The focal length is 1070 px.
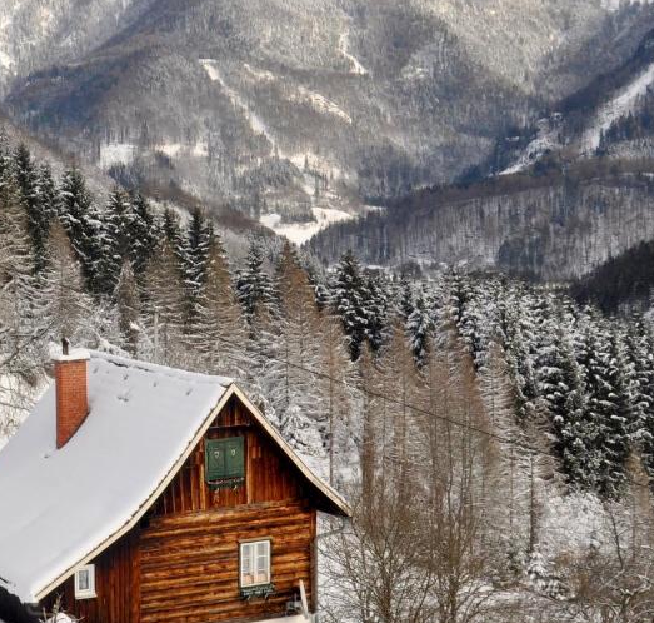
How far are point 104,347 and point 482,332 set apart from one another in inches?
1246

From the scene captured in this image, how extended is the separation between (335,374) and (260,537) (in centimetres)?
3574

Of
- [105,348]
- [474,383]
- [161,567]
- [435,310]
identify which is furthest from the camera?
[435,310]

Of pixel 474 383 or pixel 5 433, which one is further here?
pixel 474 383

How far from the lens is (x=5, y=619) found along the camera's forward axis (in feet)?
85.9

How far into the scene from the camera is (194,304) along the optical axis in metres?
71.0

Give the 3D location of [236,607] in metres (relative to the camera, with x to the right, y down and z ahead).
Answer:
(-2.20, 7.28, 27.03)

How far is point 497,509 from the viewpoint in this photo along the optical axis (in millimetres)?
57504

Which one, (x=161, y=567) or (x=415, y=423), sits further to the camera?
(x=415, y=423)

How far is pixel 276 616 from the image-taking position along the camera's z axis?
2749cm

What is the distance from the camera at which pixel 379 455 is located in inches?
2401

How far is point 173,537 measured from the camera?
26.2m

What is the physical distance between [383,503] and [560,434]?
3080 cm

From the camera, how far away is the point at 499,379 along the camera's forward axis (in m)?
62.9

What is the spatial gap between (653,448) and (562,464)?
6.21 m

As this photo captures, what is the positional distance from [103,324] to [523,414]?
88.6 ft

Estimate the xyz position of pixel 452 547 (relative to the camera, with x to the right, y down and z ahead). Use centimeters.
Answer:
(329, 617, 2833)

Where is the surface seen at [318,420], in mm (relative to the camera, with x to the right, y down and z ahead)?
(-497, 6548, 64761)

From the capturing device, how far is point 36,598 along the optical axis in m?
23.0

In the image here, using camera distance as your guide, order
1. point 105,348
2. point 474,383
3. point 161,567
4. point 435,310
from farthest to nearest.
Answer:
1. point 435,310
2. point 474,383
3. point 105,348
4. point 161,567

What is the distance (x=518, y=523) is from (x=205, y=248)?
105ft

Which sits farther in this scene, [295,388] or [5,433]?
[295,388]

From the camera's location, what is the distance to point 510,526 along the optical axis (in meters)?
57.5
